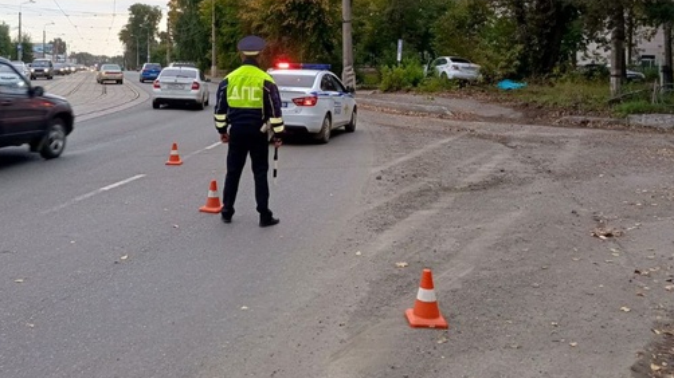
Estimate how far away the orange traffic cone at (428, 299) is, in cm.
465.2
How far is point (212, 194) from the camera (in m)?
7.992
